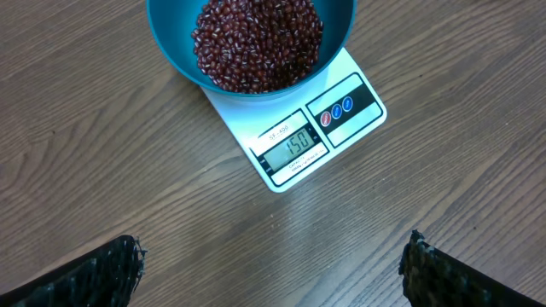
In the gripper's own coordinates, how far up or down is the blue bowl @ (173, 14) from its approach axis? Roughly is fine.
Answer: Up by 8 centimetres.
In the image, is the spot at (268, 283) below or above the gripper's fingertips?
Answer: Below.
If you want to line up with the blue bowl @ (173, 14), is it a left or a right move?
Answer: Left.
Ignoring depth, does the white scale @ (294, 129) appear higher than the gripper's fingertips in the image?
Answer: Yes.
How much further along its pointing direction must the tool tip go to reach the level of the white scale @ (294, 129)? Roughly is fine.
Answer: Approx. 20 centimetres.
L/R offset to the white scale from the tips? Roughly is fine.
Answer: Right by 2 centimetres.
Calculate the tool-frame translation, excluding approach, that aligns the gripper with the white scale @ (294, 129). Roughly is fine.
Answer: Right by 2 centimetres, then down by 3 centimetres.
